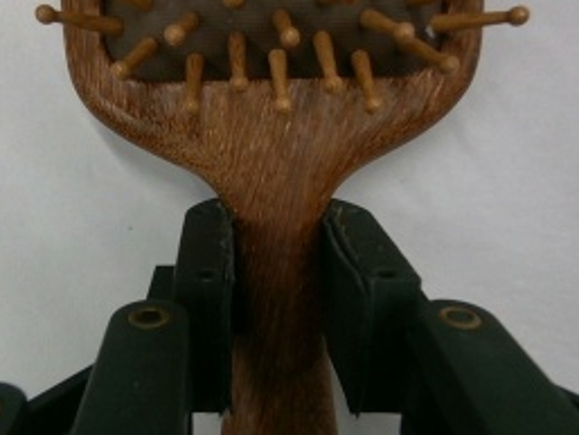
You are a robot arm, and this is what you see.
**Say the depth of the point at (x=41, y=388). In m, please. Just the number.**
0.110

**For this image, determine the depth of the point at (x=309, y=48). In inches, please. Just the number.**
3.4

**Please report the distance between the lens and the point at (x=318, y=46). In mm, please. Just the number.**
84

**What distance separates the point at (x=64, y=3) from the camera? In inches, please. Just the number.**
3.2

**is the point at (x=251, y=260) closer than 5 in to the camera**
yes

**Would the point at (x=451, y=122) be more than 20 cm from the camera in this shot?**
no

